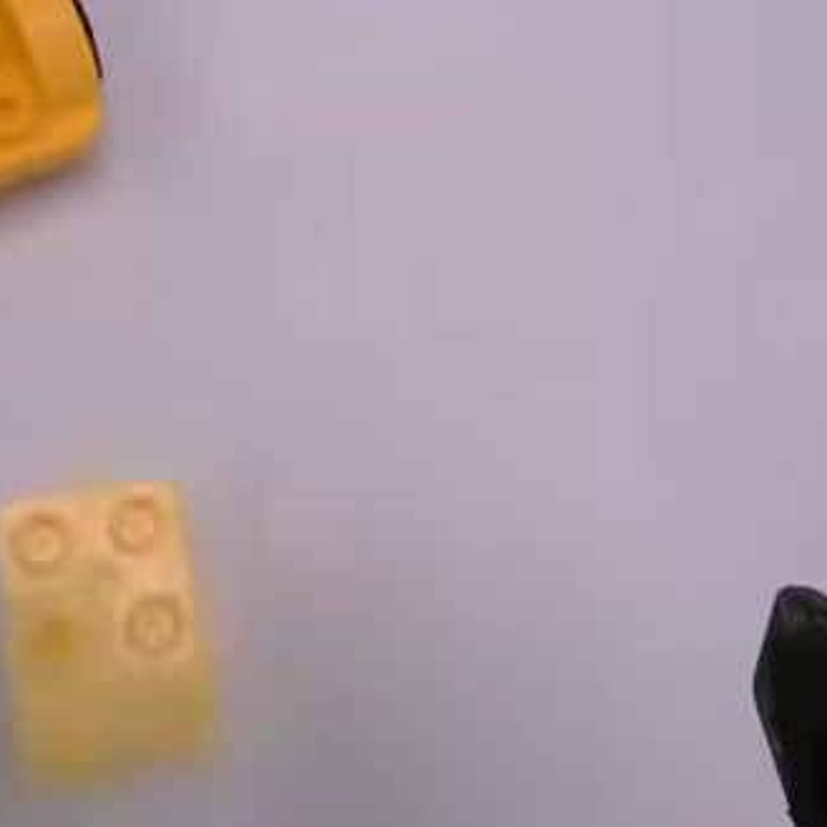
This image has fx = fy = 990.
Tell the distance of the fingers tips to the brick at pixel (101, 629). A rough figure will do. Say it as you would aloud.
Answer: Seven centimetres
